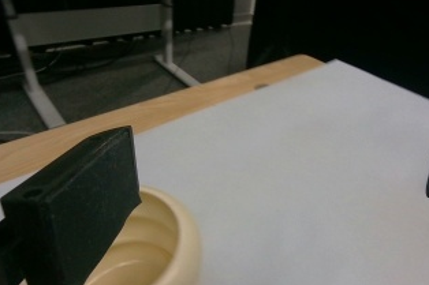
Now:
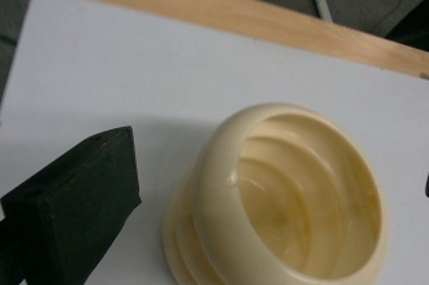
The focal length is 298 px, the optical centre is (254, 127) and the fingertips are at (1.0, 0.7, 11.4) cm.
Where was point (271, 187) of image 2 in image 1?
[146, 256]
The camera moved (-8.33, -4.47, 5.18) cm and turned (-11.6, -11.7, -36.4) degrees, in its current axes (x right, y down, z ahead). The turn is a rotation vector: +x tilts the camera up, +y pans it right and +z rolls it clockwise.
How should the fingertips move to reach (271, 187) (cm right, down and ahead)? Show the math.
Match in image 1: (146, 256)
Lens distortion: small
Without the rotation = (146, 256) rotated by (11.6, 11.7, 36.4) degrees = (179, 126)
Shift in x = 179 − 271 = -92 px
Pixels from centre = 179 − 254 = -75 px
Depth = (focal length × move right − pixels from centre × move ahead) / shift = (298 × (-8.33) − (-75) × 5.18) / (-92) = (-2482.34 − (-388.5)) / (-92) = -2093.84 / (-92) = 22.8 cm
Right of the camera = (x − centre x) × depth / focal length = (271 − 254) × 22.8 / 298 = 1.3 cm
Down from the camera = (y − centre y) × depth / focal length = (187 − 127) × 22.8 / 298 = 4.6 cm
Offset = (right, down, depth) − fingertips = (1.3, 4.6, 22.8) − (1.0, 0.7, 11.4) = (0.3, 3.9, 11.4) cm
Would closing now pinch that exact spot? no
